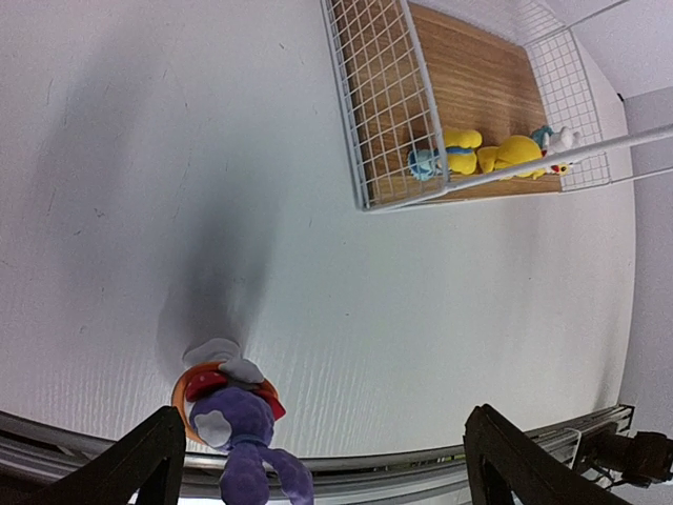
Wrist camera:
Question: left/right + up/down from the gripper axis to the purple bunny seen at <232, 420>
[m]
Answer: You'd move 0.037 m left and 0.030 m down.

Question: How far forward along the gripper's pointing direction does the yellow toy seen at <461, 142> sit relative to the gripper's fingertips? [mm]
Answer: About 157 mm, forward only.

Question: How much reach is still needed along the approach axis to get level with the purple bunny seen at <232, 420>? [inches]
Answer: Around 1.0 in forward.

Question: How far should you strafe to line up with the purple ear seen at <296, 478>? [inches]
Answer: It comes to 0.4 in left.

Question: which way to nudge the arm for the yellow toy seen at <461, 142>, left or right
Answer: I'd say right.

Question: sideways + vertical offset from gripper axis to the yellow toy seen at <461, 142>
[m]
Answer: You'd move 0.085 m right and 0.058 m up.

